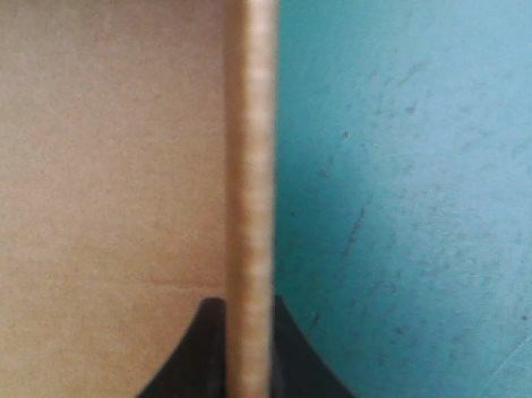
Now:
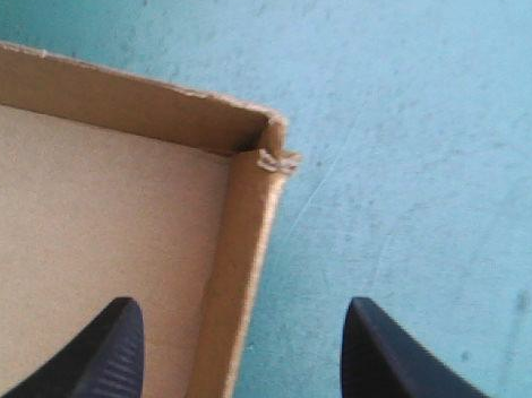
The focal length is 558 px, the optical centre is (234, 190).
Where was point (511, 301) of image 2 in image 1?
out of view
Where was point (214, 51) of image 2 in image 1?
[412, 184]
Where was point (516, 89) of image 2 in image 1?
out of view
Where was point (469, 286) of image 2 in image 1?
out of view
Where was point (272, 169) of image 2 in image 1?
moved
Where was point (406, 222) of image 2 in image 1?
out of view
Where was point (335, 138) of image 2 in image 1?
out of view
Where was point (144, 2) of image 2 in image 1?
[347, 133]
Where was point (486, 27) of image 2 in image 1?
out of view
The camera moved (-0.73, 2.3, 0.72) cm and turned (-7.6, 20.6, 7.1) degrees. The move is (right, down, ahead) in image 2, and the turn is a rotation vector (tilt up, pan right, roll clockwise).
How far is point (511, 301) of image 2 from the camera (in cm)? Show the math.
In image 1: out of view, so can't triangulate
Depth: about 27.3 cm
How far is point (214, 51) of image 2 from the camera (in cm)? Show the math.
In image 1: (412, 184)
Lens distortion: small
With the camera's turn undone = (412, 184) rotated by (7.6, -20.6, -7.1) degrees = (200, 102)
Shift in y = 102 - 51 = 51 px
Pixels from centre = 102 - 190 = -88 px
Depth = (focal length * move down - pixels from centre * move ahead) / shift = (558 * 2.3 - (-88) * 0.72) / 51 = (1283.4 - (-63.36)) / 51 = 1346.76 / 51 = 26.4 cm
